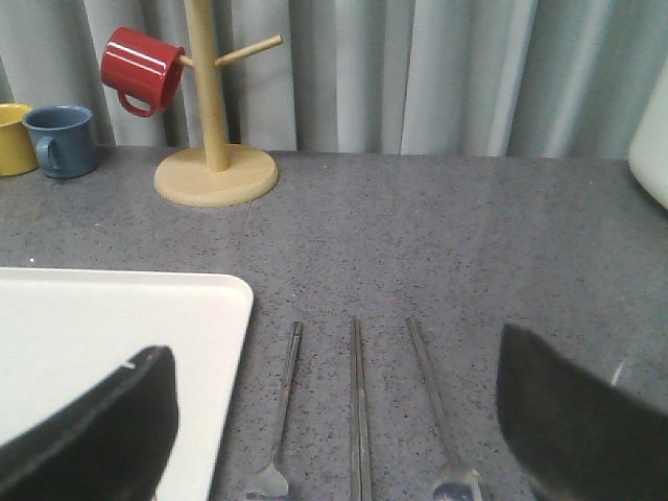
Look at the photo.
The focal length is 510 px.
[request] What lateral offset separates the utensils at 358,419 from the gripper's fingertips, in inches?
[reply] 0.6 inches to the right
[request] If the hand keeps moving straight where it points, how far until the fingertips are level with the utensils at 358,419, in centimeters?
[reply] around 18.9 centimeters
